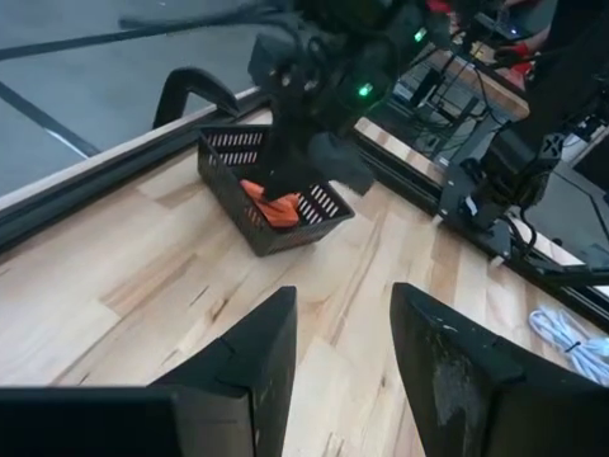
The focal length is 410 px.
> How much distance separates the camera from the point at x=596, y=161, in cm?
347.6 cm from the camera.
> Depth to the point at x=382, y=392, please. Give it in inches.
Maybe 14.0 in.
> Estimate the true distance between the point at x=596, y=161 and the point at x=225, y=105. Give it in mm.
About 3964 mm.
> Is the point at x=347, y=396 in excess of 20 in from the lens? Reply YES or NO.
NO
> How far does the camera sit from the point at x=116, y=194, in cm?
Approximately 38.3 cm.
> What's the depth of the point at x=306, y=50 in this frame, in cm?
It's 31.3 cm away.
